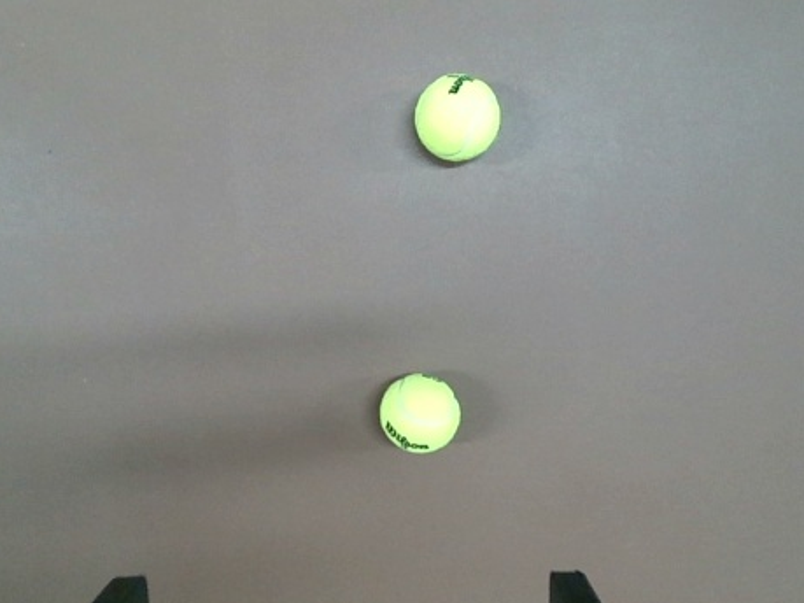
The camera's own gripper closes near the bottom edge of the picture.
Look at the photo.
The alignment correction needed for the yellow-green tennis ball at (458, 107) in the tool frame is 0.063 metres to the right and 0.194 metres up.
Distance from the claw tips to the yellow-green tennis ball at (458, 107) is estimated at 0.436 metres.
